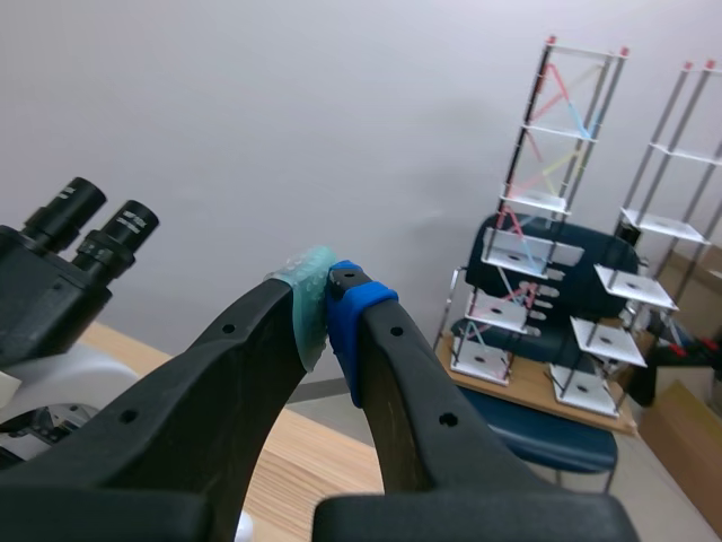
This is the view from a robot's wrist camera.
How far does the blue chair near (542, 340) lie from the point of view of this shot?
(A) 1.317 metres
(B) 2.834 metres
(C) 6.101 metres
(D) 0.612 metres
A
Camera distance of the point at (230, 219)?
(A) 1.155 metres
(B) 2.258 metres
A
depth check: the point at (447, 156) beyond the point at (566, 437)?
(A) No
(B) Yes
B
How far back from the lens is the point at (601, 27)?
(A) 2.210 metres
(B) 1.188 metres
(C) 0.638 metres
B
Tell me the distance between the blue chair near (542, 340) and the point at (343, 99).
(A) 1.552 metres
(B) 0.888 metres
B
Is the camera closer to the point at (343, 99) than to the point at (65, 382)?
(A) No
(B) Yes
A
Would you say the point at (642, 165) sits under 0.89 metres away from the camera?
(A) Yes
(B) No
B
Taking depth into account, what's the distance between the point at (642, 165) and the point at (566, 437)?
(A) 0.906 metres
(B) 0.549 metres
A
